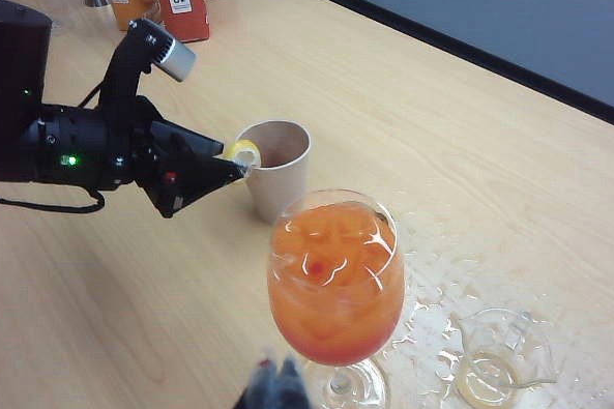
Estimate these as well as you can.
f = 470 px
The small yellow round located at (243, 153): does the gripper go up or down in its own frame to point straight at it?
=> Shift down.
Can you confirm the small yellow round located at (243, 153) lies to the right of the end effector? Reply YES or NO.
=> NO
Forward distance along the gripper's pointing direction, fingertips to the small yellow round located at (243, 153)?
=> About 31.7 cm, forward only.
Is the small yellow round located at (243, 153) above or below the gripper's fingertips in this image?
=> In the image, the small yellow round located at (243, 153) is above the gripper's fingertips.
